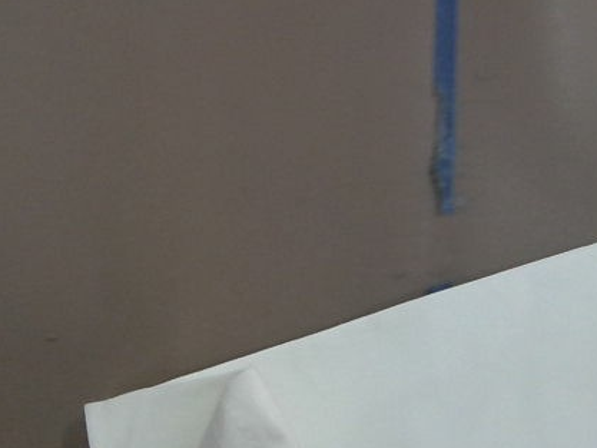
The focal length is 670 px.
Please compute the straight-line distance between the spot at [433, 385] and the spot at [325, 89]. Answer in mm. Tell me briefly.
Straight-line distance, the spot at [433, 385] to the spot at [325, 89]: 129mm.
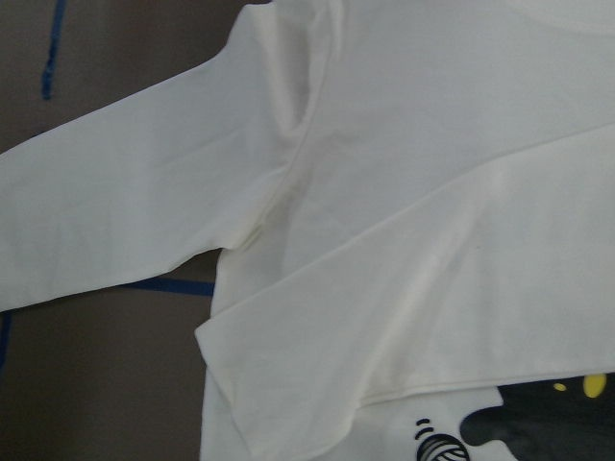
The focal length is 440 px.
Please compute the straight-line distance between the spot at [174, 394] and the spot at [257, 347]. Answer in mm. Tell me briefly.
Straight-line distance, the spot at [174, 394] to the spot at [257, 347]: 72mm.
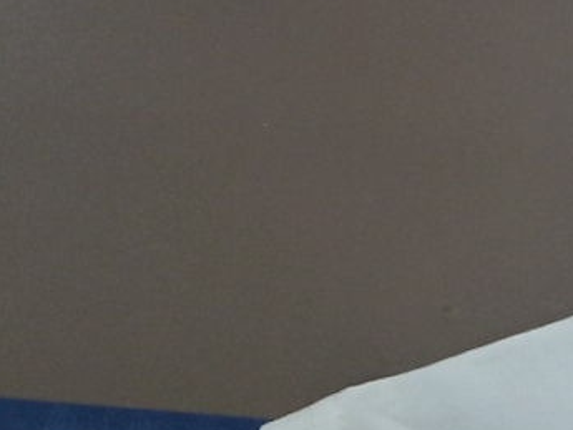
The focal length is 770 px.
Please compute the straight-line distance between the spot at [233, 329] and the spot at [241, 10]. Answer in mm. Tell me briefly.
Straight-line distance, the spot at [233, 329] to the spot at [241, 10]: 88mm.
